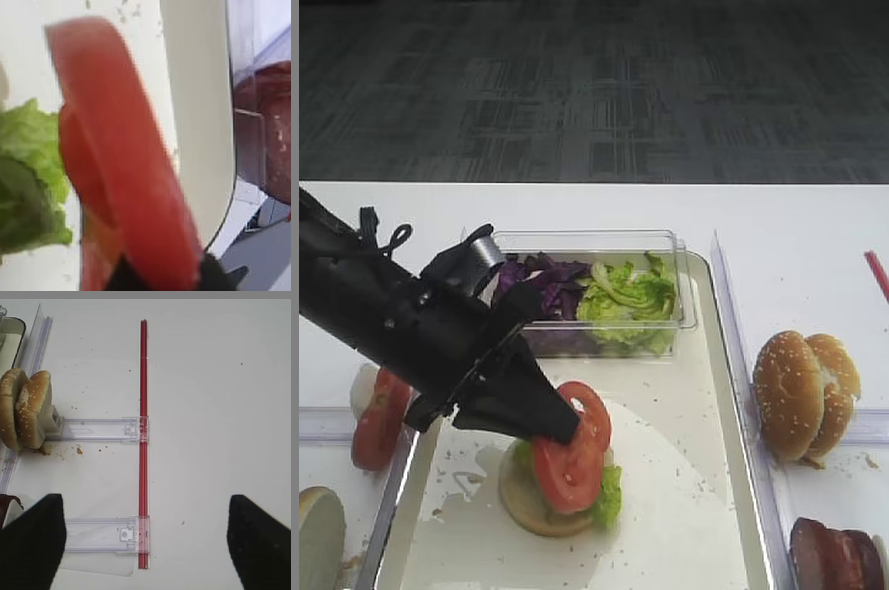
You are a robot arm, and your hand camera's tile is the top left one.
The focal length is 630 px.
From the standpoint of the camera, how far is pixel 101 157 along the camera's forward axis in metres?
0.095

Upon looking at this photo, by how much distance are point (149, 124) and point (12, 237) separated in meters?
0.073

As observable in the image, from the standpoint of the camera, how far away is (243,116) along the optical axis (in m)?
0.271

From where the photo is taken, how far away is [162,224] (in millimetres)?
96

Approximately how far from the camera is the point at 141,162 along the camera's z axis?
9.5cm

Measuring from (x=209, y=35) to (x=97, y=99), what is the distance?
0.498 ft

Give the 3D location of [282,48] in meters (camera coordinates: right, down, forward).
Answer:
(0.075, -0.053, 0.344)

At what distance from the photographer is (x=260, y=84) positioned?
0.275 m

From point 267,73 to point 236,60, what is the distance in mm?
35

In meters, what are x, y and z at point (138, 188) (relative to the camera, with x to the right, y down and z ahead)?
(-0.001, 0.007, 0.095)

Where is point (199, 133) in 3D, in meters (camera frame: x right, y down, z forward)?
(0.023, -0.005, 0.269)

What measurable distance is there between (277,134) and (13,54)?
0.425ft

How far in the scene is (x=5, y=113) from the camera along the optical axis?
166 mm

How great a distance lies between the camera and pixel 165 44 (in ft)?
0.818

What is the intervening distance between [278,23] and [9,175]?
22.3 cm

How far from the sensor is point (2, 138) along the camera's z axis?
16.1 centimetres

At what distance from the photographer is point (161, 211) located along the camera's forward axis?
0.096 meters

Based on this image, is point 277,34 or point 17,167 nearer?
point 17,167
